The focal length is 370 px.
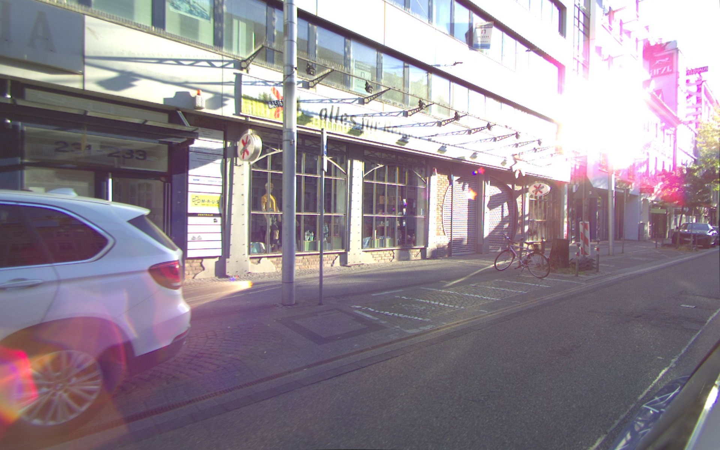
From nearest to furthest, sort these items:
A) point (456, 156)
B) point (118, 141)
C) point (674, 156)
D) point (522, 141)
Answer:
point (118, 141), point (456, 156), point (522, 141), point (674, 156)

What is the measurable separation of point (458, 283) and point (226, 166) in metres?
6.16

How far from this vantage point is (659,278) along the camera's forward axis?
9802 millimetres

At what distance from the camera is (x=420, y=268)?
10870 millimetres

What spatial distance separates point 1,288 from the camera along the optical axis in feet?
8.20

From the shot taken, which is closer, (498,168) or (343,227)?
(343,227)

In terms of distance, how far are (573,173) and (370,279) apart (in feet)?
61.9

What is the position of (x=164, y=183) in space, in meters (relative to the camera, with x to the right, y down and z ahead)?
(-4.09, -0.77, 8.00)

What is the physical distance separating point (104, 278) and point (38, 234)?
0.52m

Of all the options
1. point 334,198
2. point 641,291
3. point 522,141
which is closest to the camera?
point 641,291

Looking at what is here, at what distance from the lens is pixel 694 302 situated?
7.11 m

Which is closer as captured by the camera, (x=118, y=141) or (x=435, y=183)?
(x=118, y=141)

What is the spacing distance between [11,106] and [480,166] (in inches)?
585

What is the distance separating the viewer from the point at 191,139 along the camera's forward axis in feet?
27.8

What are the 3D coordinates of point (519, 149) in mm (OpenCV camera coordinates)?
(7436, -3099, 16885)

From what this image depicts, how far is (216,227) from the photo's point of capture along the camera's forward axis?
8.82 meters

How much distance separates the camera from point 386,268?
10764 millimetres

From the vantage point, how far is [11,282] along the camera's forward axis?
8.30ft

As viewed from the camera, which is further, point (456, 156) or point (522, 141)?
point (522, 141)

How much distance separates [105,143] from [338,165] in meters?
5.83

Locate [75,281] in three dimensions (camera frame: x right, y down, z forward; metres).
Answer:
(-2.07, 0.43, 2.76)

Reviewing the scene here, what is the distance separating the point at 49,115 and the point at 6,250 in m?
4.13

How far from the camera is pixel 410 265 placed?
11.5 metres
